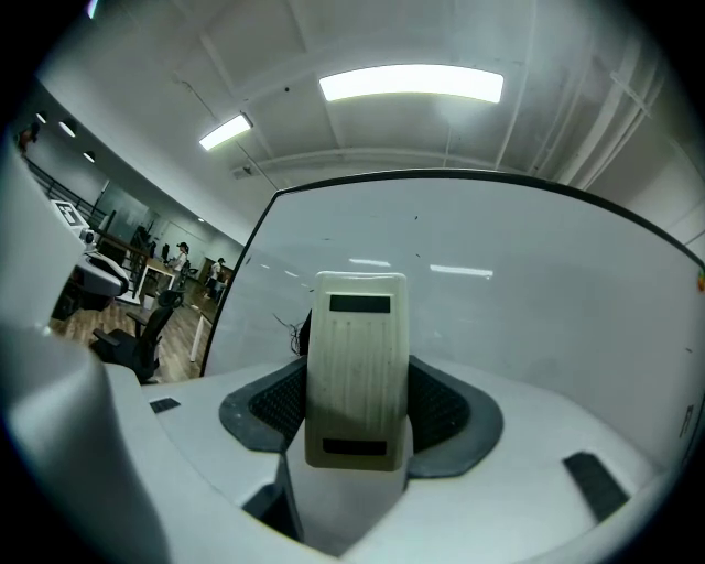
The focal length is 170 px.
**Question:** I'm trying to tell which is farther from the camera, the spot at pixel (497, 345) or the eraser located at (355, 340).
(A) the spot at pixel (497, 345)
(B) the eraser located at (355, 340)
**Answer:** A

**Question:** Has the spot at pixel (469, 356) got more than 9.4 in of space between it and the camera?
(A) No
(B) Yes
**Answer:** A

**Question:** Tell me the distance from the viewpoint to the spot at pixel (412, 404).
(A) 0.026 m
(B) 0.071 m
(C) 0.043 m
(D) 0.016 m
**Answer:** B

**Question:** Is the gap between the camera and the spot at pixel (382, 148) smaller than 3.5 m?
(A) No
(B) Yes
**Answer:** B

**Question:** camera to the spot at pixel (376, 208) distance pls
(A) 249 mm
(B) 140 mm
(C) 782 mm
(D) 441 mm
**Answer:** A

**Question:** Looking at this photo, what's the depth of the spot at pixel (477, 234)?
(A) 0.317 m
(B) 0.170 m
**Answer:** B

